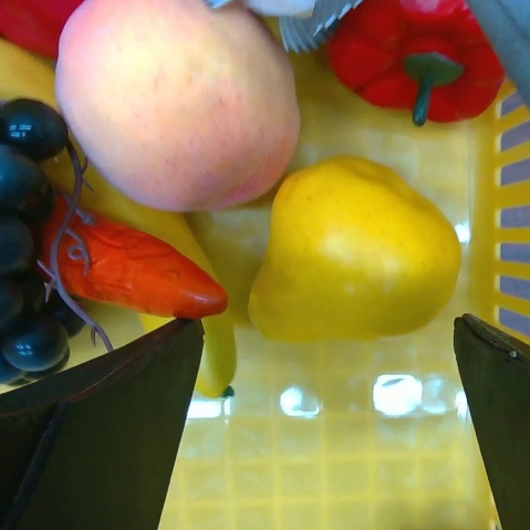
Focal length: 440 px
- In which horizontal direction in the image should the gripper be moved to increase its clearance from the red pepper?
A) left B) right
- A
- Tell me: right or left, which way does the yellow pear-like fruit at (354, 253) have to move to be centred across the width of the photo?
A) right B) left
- B
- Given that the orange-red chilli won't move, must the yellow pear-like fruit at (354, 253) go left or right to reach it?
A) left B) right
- A
